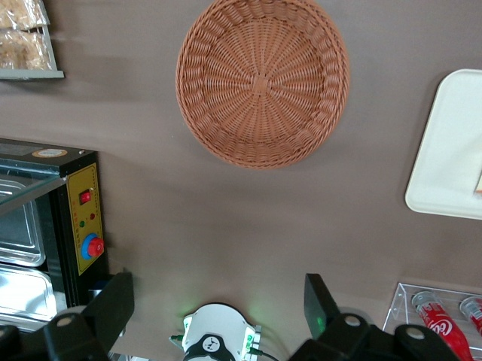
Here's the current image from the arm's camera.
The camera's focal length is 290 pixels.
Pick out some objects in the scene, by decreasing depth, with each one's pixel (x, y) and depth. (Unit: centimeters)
1. clear plastic bin: [401, 310], 67.4 cm
2. red soda bottle: [426, 304], 61.7 cm
3. black toaster oven: [53, 255], 59.2 cm
4. white rectangular tray: [446, 172], 55.0 cm
5. packaged bread: [19, 50], 54.1 cm
6. round wicker basket: [260, 83], 53.8 cm
7. gray rack: [24, 75], 50.5 cm

